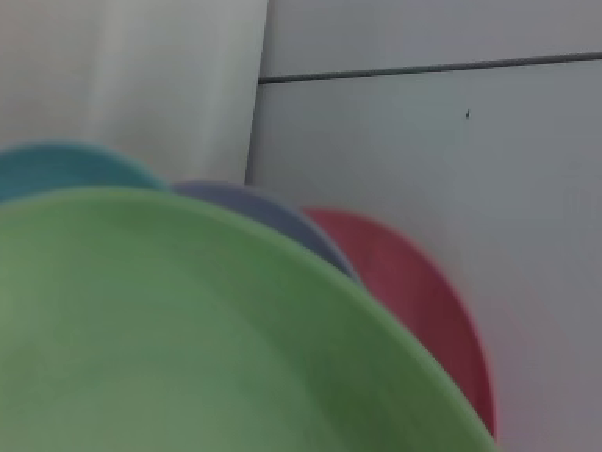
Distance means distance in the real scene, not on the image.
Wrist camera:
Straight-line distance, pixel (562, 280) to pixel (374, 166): 12.1 centimetres.
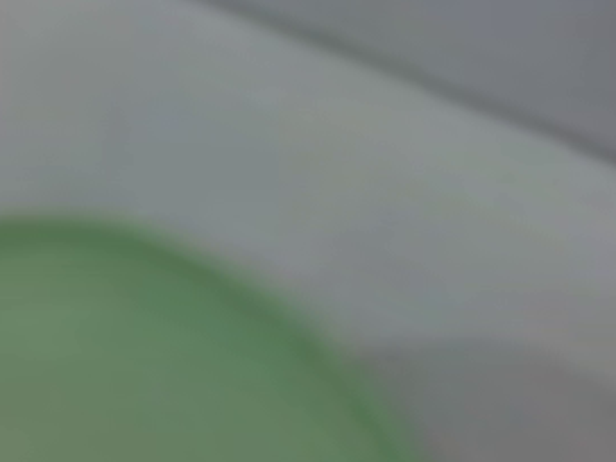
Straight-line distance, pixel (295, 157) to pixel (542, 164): 9.7 centimetres.
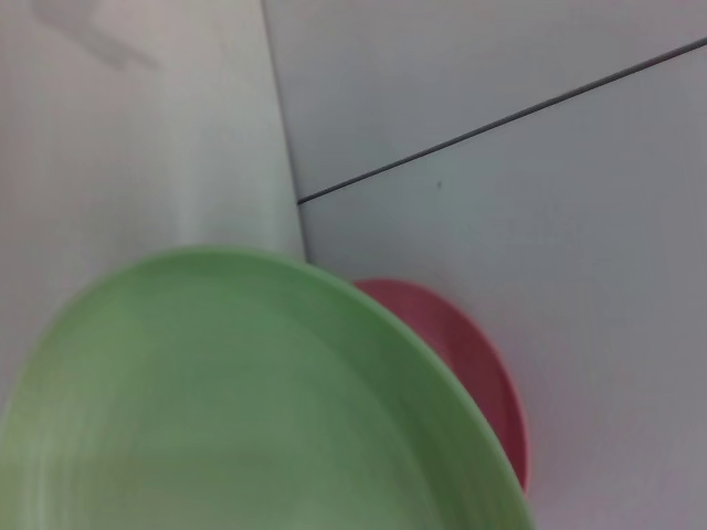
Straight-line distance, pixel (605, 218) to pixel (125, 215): 29.6 centimetres.
